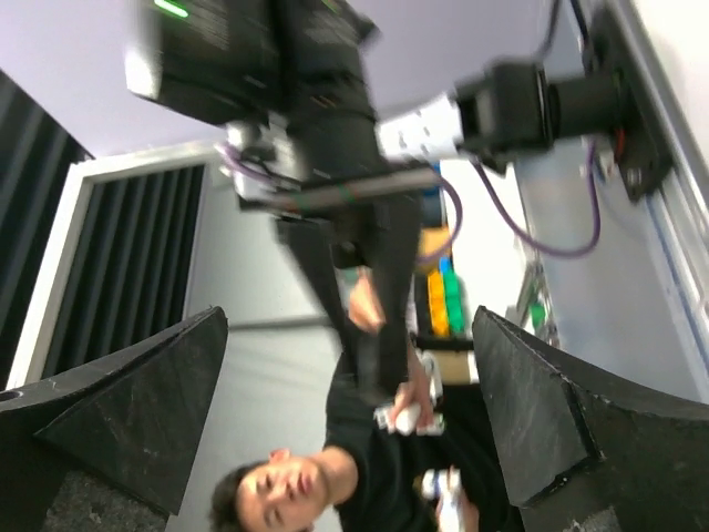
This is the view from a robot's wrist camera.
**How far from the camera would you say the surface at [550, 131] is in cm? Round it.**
39 cm

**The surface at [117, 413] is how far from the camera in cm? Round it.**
8 cm

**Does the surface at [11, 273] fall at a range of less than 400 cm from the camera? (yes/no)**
yes

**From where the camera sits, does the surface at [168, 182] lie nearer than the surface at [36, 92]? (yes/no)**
no

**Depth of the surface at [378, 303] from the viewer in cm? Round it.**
19 cm

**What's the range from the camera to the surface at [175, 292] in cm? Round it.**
311 cm

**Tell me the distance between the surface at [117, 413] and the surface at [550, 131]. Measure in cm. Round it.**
41 cm

